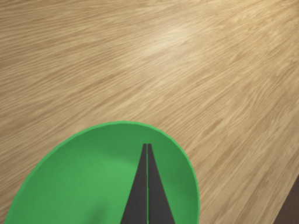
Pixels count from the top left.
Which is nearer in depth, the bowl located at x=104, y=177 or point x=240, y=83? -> bowl located at x=104, y=177
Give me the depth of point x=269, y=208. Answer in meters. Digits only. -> 0.256
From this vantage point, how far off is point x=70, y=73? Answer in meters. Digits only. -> 0.172
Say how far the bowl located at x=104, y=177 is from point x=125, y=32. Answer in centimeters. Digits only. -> 21.4
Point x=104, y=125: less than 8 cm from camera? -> nope
